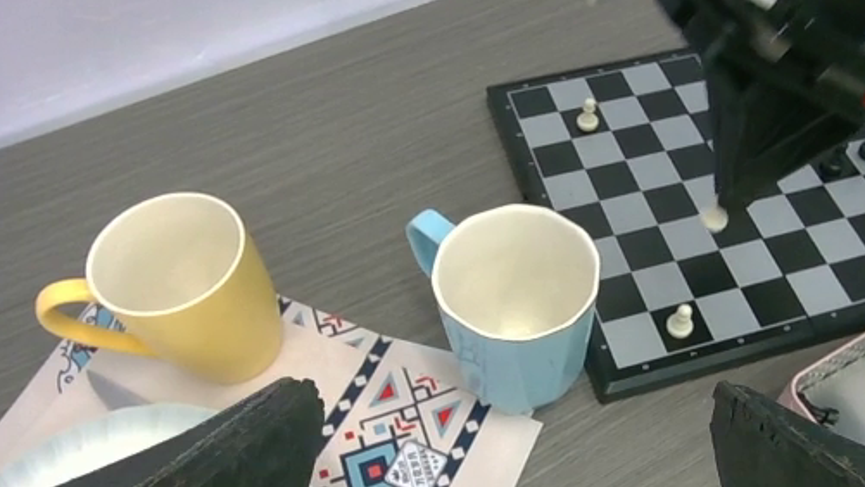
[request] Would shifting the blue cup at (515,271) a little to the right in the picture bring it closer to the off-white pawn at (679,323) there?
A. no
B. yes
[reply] B
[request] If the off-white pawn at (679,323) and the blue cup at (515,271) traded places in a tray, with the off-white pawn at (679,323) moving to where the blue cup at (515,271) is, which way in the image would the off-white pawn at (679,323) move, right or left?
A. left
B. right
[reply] A
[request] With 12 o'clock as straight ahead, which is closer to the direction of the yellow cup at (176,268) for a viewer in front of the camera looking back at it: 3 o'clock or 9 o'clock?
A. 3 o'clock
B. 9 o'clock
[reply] A
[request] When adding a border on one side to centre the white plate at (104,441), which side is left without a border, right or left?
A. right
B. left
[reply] A
